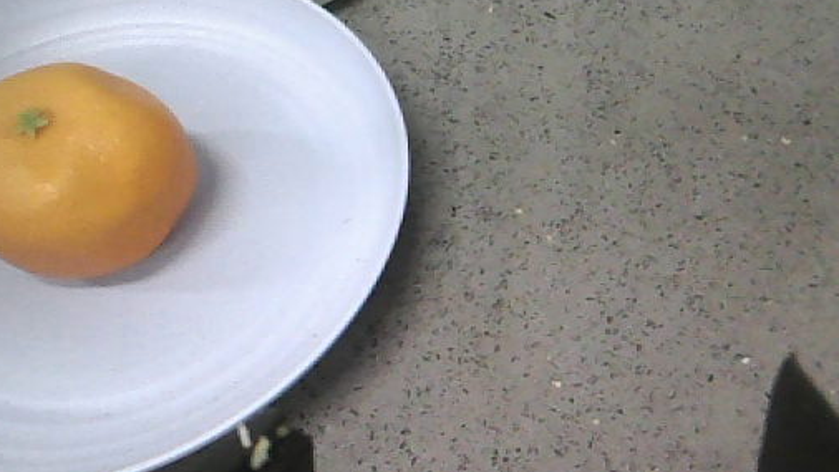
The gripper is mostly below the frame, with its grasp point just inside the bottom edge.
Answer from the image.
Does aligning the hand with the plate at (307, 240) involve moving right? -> No
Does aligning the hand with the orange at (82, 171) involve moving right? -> No
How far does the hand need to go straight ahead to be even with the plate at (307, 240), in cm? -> 19.2 centimetres or so.
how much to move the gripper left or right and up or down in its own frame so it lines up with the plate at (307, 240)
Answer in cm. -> It's 8.3 centimetres left and 3.9 centimetres down in the gripper's frame.
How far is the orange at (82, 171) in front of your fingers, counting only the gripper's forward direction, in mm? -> Around 152 millimetres to go.
